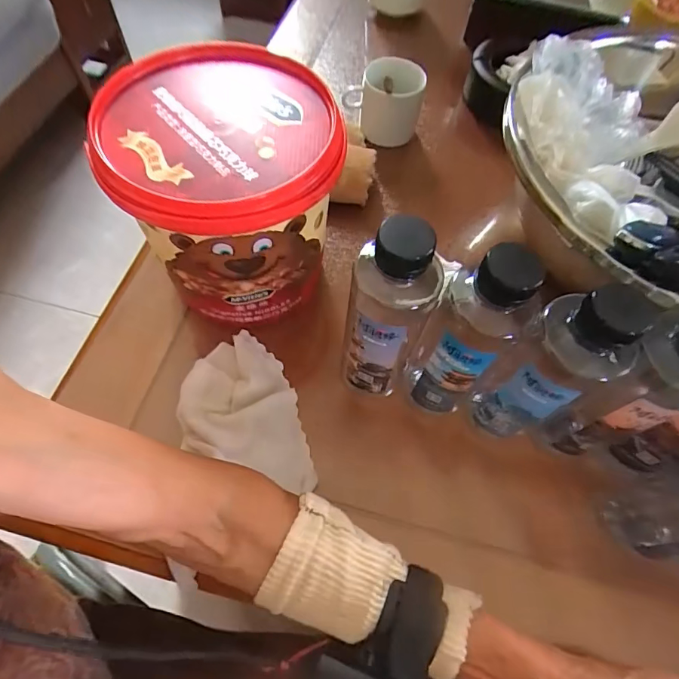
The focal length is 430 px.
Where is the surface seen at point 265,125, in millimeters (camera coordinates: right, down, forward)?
(-50, -144, 293)

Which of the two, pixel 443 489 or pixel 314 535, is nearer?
pixel 314 535

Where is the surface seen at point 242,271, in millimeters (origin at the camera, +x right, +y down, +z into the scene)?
(-71, -50, 320)

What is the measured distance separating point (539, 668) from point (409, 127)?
56.7cm

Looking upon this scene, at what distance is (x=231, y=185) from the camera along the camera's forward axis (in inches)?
10.61

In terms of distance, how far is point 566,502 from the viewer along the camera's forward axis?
445 mm

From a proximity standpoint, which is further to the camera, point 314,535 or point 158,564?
point 158,564

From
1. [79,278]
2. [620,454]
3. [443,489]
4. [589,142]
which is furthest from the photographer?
[79,278]

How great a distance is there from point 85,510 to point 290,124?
0.261 meters

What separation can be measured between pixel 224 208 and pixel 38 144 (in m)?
1.198

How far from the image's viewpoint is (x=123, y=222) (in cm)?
101.9

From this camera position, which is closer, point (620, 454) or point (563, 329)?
point (563, 329)

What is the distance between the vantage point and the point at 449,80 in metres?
0.677

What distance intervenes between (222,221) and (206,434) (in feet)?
0.540

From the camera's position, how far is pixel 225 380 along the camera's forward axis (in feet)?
1.153

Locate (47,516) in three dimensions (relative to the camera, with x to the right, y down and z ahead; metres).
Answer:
(-0.137, 0.083, 0.203)

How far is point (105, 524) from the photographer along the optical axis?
0.718 ft

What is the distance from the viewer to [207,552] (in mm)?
265

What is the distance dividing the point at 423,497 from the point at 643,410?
1.013 feet

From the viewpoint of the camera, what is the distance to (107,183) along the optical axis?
0.863 ft

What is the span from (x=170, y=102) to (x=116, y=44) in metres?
1.195

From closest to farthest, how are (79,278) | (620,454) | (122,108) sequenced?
(122,108), (620,454), (79,278)

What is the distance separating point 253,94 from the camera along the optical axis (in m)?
0.318
